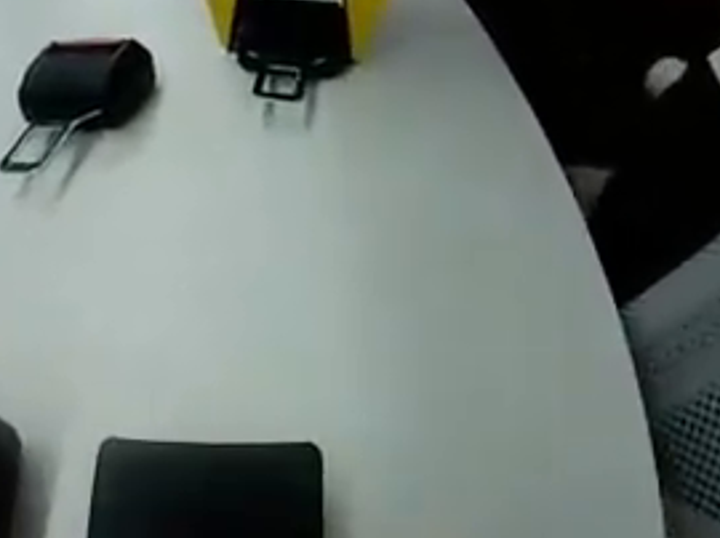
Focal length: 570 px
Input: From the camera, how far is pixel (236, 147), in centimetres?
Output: I'd estimate 21.7 cm.
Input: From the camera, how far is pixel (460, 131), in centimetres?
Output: I'd estimate 24.9 cm.
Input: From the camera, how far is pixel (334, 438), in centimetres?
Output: I'd estimate 14.7 cm.
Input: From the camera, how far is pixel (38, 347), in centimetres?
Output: I'd estimate 14.7 cm.
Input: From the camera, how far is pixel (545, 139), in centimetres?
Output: I'd estimate 26.1 cm.
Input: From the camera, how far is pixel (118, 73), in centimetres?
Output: I'd estimate 21.7 cm.
